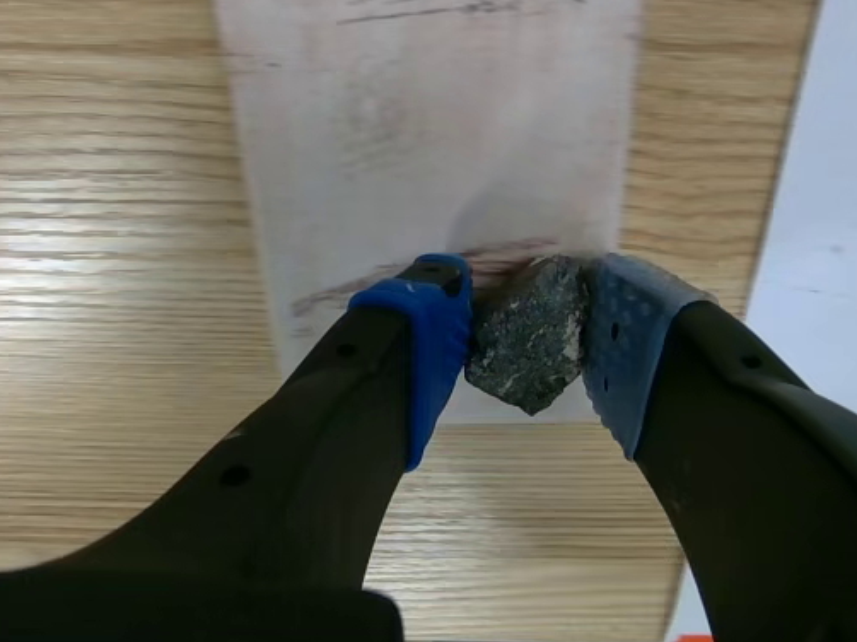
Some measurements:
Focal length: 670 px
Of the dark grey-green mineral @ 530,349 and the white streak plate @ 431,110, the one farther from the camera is the dark grey-green mineral.
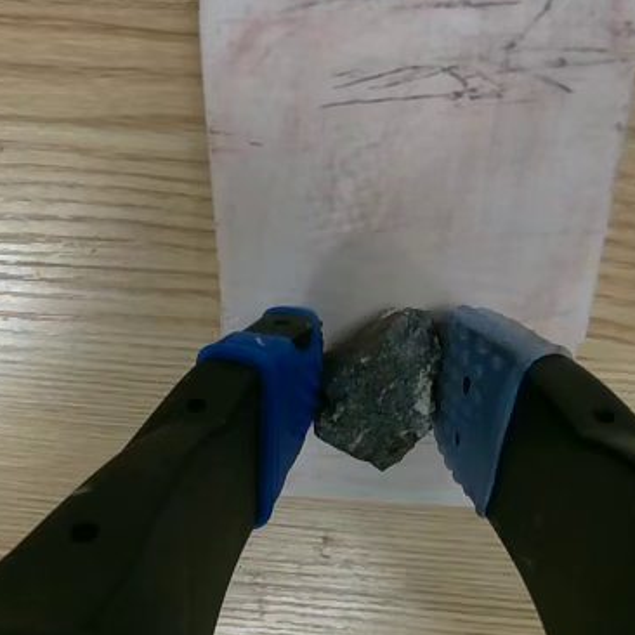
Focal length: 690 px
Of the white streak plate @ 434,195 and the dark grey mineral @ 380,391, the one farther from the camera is the dark grey mineral.
